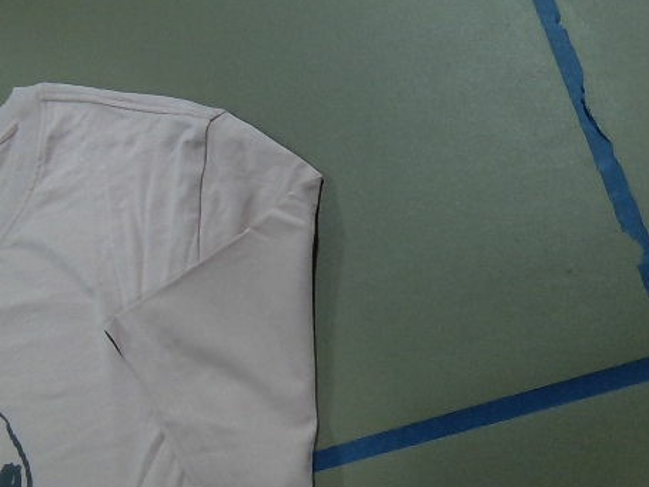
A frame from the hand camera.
point (x=554, y=126) range from camera:
32.5 cm
point (x=646, y=383) range from camera:
28.5 cm
depth reading for point (x=139, y=153):
39.9 cm
